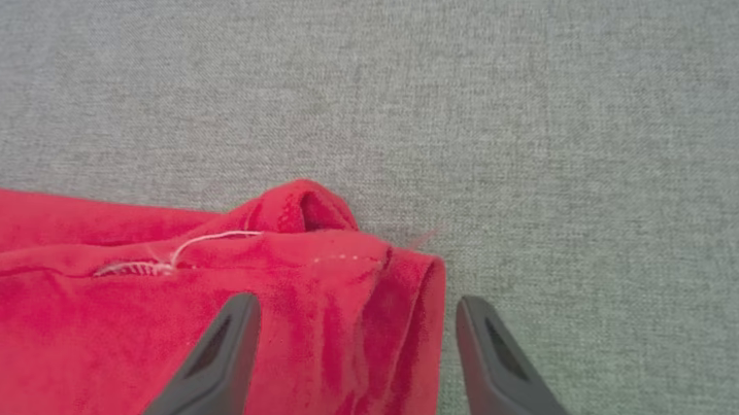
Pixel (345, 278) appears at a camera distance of 12 cm.
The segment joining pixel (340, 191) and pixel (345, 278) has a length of 4 cm.
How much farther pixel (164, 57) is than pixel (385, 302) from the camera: 6 cm.
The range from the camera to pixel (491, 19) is 18 cm.
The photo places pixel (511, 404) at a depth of 8 cm.
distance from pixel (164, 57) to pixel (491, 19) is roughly 12 cm
